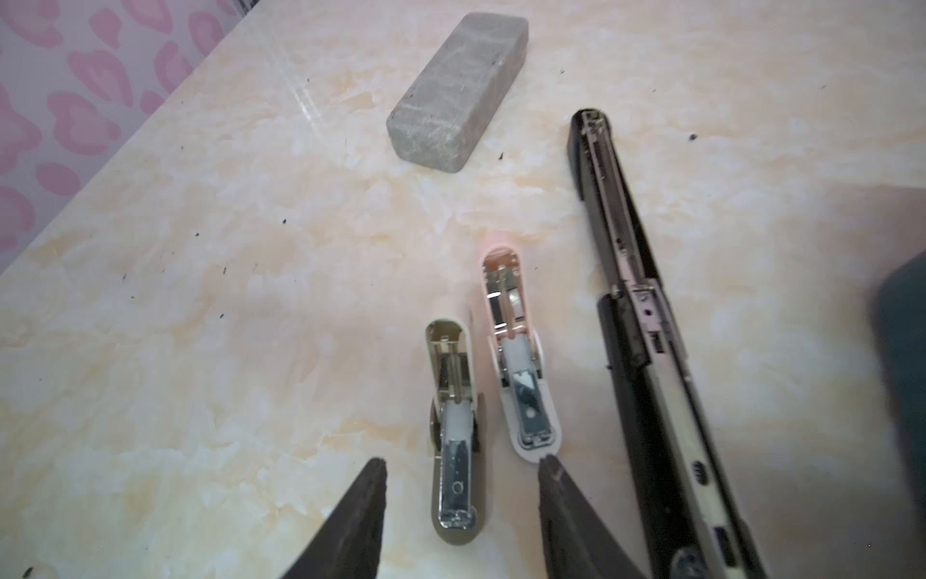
**Question:** Between the black stapler near (631, 280) and the olive stapler near (454, 451), which would min() with key set to pixel x return, the black stapler near (631, 280) or the olive stapler near (454, 451)?
**Answer:** The olive stapler

**Question:** Should the gripper head right in the camera's view if it wants to get sideways closer to the black stapler near (631, 280)?
**Answer:** Yes

